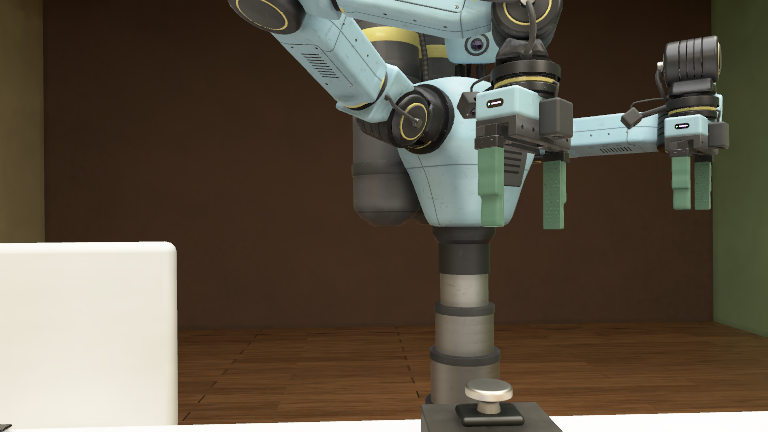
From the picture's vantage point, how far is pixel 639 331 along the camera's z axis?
462.1cm

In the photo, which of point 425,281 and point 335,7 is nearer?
point 335,7

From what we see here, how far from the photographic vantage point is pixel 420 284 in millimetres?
4919

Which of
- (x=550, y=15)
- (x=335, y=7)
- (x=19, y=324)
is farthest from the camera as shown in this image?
(x=19, y=324)

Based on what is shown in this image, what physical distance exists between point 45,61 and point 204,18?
4.726ft

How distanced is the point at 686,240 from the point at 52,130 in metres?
5.815

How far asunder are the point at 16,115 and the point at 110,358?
13.502 feet

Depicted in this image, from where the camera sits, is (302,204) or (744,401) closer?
(744,401)

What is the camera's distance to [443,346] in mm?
1072

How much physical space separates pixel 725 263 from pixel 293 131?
4052mm

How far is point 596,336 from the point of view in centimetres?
444.6

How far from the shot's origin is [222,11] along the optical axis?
4843mm

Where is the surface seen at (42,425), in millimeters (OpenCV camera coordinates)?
(-771, 473, 1224)

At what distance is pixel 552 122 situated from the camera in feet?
1.706

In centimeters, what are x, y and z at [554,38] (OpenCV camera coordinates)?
(156.3, -162.7, 496.8)

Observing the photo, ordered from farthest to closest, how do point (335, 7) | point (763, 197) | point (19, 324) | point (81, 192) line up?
point (81, 192) → point (763, 197) → point (19, 324) → point (335, 7)

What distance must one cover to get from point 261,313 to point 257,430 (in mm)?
4358

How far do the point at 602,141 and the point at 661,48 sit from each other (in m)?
4.631

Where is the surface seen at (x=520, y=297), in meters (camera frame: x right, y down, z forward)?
(1.248, 0.745, 4.957)

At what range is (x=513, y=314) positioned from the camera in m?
4.955

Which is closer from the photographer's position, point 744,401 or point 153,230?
point 744,401

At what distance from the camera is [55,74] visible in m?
4.782

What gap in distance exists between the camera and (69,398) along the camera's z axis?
1227 millimetres
